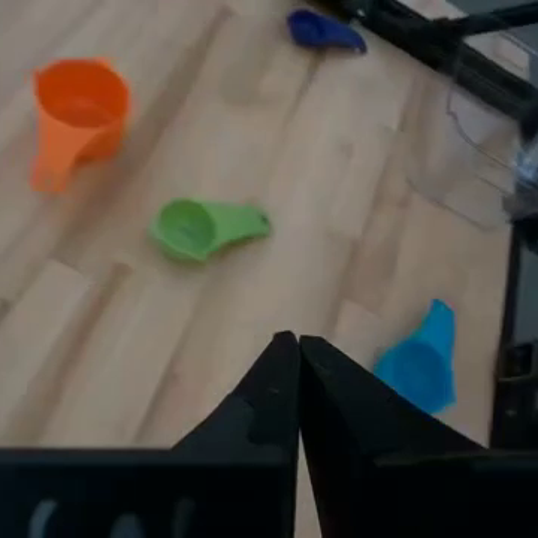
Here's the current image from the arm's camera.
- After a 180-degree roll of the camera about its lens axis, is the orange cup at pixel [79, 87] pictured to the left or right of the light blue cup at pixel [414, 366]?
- Right
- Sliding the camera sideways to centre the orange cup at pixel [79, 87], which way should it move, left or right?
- Left
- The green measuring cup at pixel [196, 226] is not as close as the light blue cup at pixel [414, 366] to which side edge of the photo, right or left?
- Right
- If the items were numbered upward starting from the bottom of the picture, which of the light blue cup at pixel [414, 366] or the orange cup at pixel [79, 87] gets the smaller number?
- The light blue cup
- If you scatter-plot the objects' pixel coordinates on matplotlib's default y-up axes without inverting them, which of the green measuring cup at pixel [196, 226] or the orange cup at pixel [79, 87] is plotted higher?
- The green measuring cup
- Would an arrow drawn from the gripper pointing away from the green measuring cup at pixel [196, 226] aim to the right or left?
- Right
